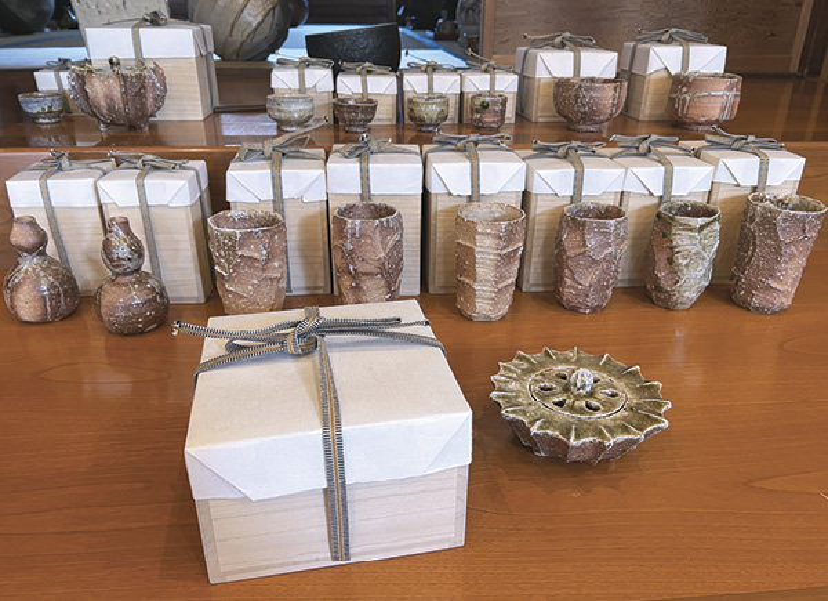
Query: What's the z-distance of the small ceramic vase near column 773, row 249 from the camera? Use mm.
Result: 1047 mm
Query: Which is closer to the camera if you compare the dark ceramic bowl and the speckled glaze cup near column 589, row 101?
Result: The speckled glaze cup
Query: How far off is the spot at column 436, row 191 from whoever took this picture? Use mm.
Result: 1083 mm
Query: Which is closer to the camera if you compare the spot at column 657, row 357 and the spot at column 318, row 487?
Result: The spot at column 318, row 487
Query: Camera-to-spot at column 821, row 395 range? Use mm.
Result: 957 mm
